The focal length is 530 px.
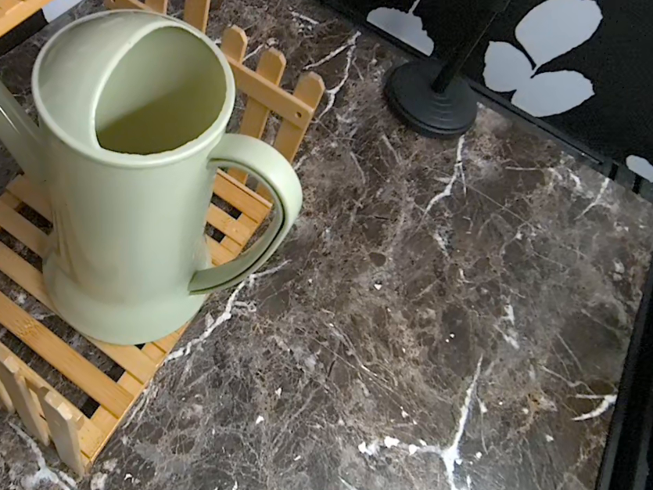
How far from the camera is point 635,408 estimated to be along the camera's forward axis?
22.63 inches

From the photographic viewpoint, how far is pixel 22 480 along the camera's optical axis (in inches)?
13.68

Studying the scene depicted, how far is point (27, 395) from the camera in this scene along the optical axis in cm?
26.6

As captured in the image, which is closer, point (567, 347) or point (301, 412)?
point (301, 412)

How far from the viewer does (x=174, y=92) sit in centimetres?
32.4

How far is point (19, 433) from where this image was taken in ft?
1.183

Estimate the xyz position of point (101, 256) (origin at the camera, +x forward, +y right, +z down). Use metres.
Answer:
(0.313, -0.144, 0.007)

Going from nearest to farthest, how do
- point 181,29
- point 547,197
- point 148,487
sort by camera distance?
point 181,29 < point 148,487 < point 547,197

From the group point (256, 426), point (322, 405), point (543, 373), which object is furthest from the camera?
point (543, 373)

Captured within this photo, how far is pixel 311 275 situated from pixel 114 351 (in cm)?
20.5

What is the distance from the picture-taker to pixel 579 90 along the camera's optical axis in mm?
793

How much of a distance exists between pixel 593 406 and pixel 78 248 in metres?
0.481

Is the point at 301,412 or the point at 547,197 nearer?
the point at 301,412

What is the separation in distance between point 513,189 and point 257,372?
0.376 meters

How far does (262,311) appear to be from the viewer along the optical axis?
1.596 ft

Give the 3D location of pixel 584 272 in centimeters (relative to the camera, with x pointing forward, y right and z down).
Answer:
(64.2, 25.6, 2.7)

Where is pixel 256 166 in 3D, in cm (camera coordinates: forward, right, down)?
(27.8, -3.9, -3.9)

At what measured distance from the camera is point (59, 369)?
374 mm

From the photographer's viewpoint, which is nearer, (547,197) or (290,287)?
(290,287)

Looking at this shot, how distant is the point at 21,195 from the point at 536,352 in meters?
0.507

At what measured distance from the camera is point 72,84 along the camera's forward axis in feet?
0.812

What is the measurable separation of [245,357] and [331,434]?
0.302ft

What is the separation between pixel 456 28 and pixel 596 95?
0.628 feet
